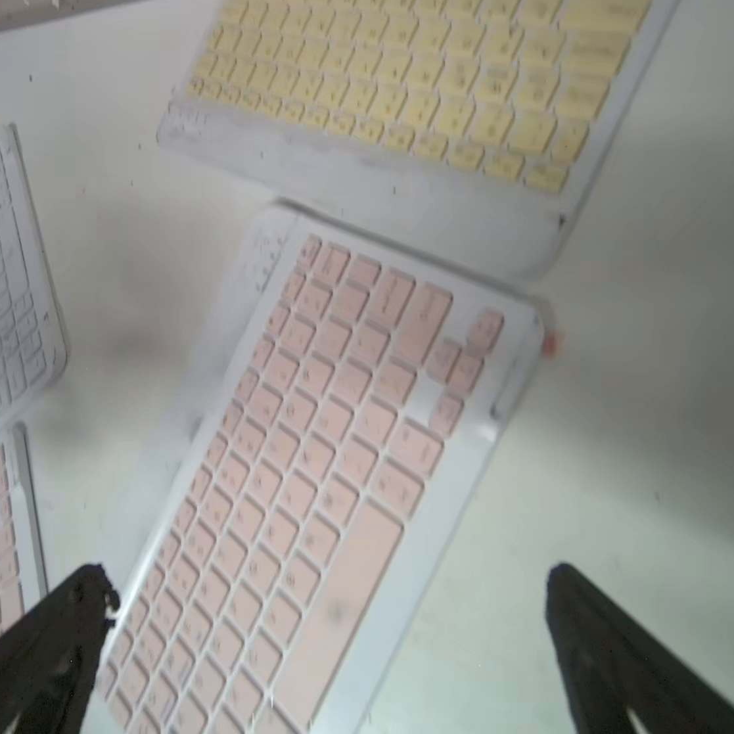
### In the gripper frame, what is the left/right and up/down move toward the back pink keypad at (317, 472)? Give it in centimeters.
left: 0.5 and down: 4.9

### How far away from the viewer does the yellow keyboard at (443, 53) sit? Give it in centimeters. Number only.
20.8

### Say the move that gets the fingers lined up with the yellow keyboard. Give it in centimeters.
right: 5.4 and up: 10.5

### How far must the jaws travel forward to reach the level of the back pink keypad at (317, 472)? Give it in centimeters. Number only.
8.5

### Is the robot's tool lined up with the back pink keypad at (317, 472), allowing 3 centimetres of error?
no

